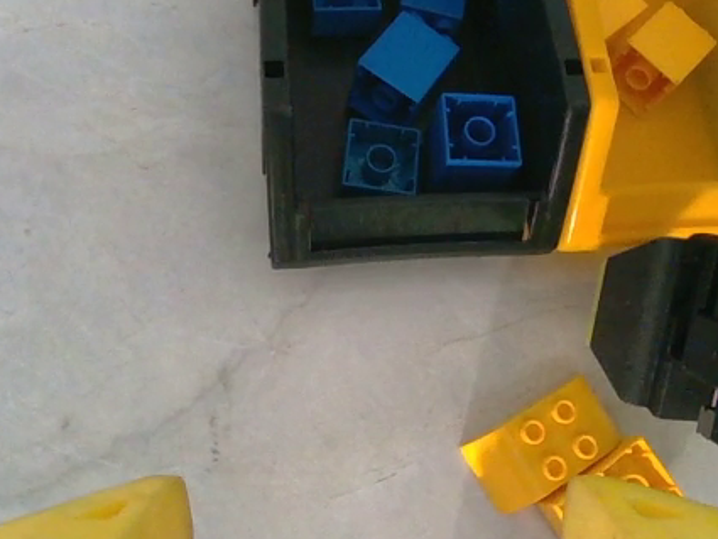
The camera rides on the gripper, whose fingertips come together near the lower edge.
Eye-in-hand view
If the end effector should aim straight at the black bin located at x=284, y=92, what in-plane move is needed?
(A) left by 3 centimeters, then up by 3 centimeters
(B) left by 3 centimeters, then down by 3 centimeters
(C) right by 3 centimeters, then up by 3 centimeters
(D) right by 3 centimeters, then down by 3 centimeters
A
If the gripper moves 8 centimeters in the direction it points, is it still short of the black bin located at x=284, y=92, or not?
(A) Yes
(B) No
A
what's the forward distance to the yellow bin located at x=686, y=201 from the fingertips along the tool axis
(A) 42 centimeters
(B) 20 centimeters
B
